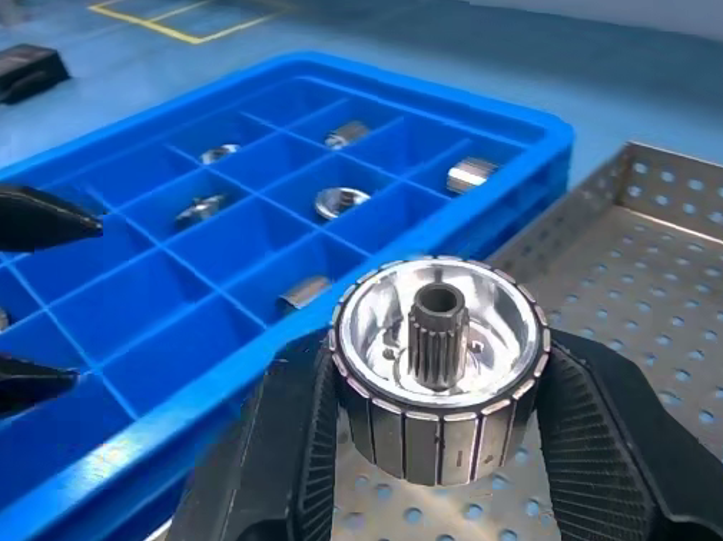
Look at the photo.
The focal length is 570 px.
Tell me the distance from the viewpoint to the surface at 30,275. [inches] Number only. 11.0
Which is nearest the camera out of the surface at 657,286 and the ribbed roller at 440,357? ribbed roller at 440,357
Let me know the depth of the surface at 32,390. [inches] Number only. 5.8
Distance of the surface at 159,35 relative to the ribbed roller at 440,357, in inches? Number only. 27.4
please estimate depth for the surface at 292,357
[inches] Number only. 3.3
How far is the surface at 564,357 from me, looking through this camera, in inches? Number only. 3.2
